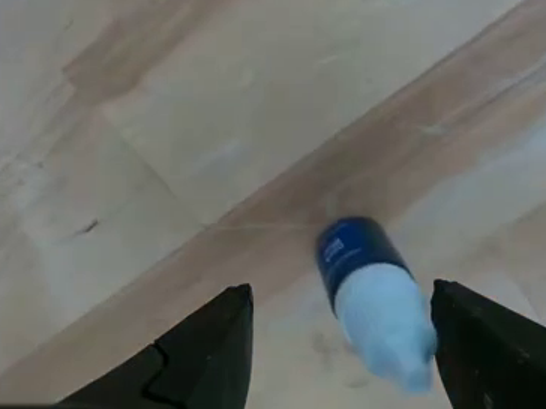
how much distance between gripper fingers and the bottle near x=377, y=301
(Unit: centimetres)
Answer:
1.3 cm
